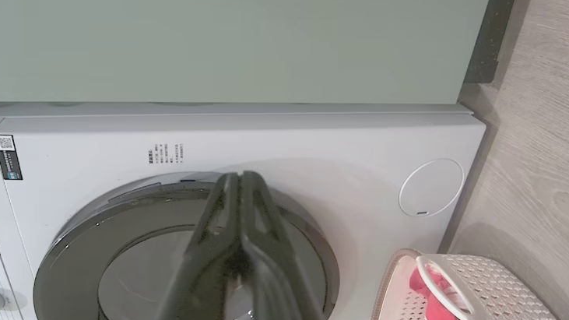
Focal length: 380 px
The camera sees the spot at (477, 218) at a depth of 71.2 centimetres.
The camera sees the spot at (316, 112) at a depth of 58.1 centimetres.
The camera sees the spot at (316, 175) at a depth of 60.5 centimetres.
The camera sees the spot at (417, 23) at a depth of 54.3 centimetres.
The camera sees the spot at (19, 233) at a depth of 53.6 centimetres.
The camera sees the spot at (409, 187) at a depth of 66.3 centimetres.
